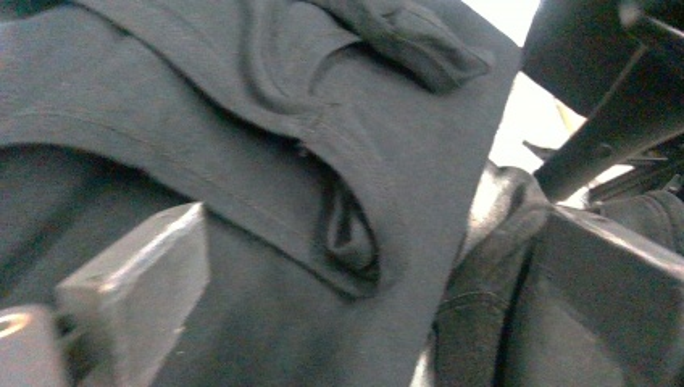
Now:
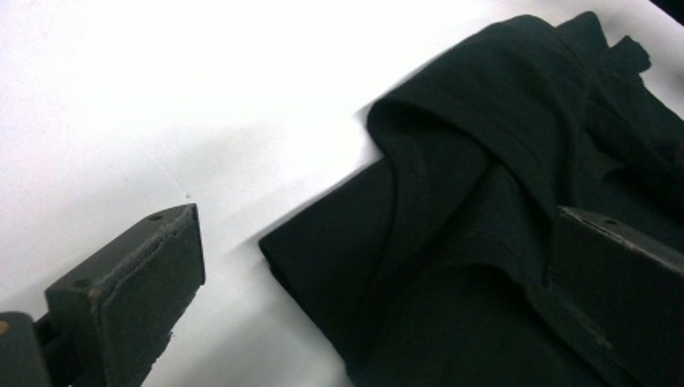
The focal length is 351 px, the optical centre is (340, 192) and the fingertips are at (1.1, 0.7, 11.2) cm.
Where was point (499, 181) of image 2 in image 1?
[119, 53]
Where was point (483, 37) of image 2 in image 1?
out of view
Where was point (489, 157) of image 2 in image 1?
[114, 29]
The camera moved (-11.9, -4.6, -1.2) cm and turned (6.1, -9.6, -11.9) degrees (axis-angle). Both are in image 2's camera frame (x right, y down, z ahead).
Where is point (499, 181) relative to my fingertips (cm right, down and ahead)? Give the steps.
Match in image 1: (119, 53)
Lens distortion: small
Corrected for the turn = (119, 53) rotated by (-6.1, 9.6, 11.9) degrees = (225, 72)
Disparity in x = 225 - 499 = -274 px
Pixels from centre = 225 - 340 = -115 px
Depth = (focal length * move right - pixels from centre * move ahead) / disparity = (351 * (-11.9) - (-115) * (-1.2)) / (-274) = (-4176.9 - 138) / (-274) = -4314.9 / (-274) = 15.7 cm
Right of the camera = (x - centre x) * depth / focal length = (499 - 340) * 15.7 / 351 = 7.1 cm
Down from the camera = (y - centre y) * depth / focal length = (181 - 192) * 15.7 / 351 = -0.5 cm
From the fingertips = (right, down, depth) - fingertips = (7.1, -0.5, 15.7) - (1.1, 0.7, 11.2) = (6.0, -1.2, 4.5) cm
Between the fingers? no
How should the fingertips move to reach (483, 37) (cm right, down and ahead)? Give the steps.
Match in image 1: out of view, so can't triangulate
Estimated depth ~ 21.6 cm
Right of the camera = (x - centre x) * depth / focal length = (483 - 340) * 21.6 / 351 = 8.8 cm
Down from the camera = (y - centre y) * depth / focal length = (37 - 192) * 21.6 / 351 = -9.5 cm
From the fingertips = (right, down, depth) - fingertips = (8.8, -9.5, 21.6) - (1.1, 0.7, 11.2) = (7.7, -10.2, 10.4) cm
Between the fingers? no
